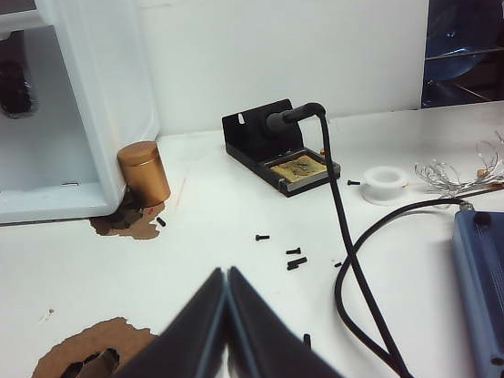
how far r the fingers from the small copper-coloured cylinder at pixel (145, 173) 15.1 inches
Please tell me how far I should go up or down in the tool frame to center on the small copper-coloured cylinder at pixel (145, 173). down: 6.6 inches
